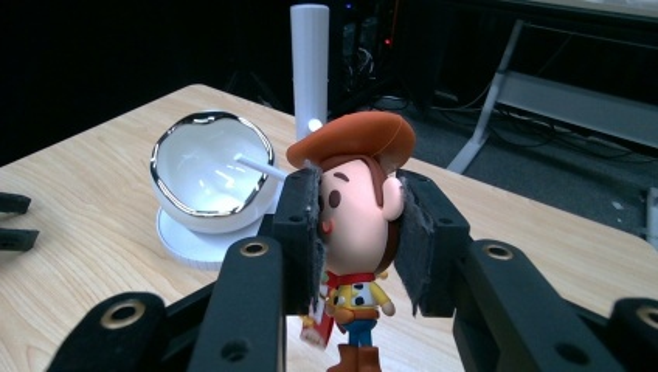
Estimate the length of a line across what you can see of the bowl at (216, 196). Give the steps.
Actual size: about 12.4 cm
Edges: (207, 112), (219, 231)
Size in pixels = sqrt((219 - 207)^2 + (231 - 112)^2) = 120 px
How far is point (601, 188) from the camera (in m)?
1.462
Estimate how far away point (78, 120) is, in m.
1.008
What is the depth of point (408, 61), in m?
1.775
